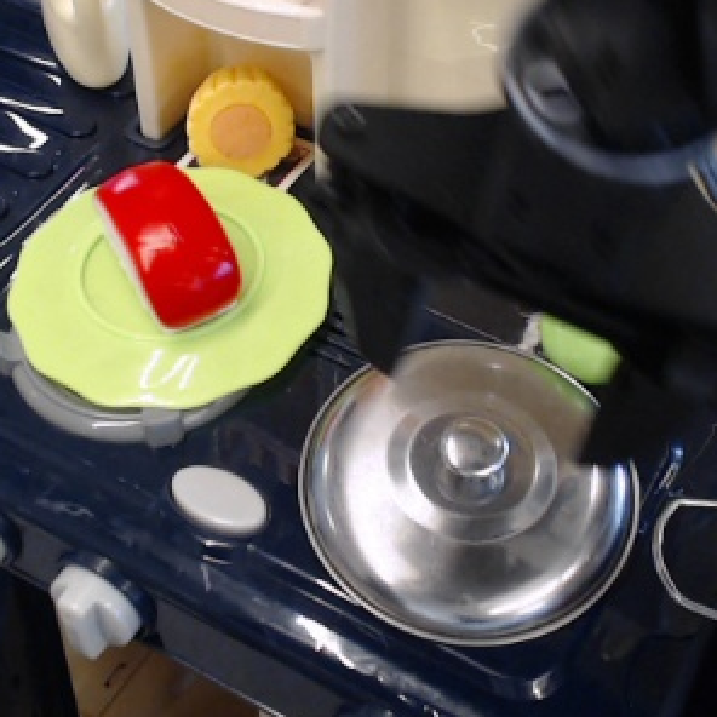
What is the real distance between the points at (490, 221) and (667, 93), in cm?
5.6
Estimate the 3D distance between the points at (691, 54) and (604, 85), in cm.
1.5
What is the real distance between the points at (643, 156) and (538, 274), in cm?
4.8
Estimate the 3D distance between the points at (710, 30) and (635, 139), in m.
0.036
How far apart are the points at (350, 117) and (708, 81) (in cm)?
9.2
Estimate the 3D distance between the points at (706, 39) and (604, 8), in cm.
2.2
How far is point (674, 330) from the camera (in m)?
0.290
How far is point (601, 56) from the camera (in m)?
0.226
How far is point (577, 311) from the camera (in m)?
0.294
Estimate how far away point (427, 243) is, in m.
0.298
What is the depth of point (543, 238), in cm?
26.9
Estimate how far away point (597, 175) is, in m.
0.249
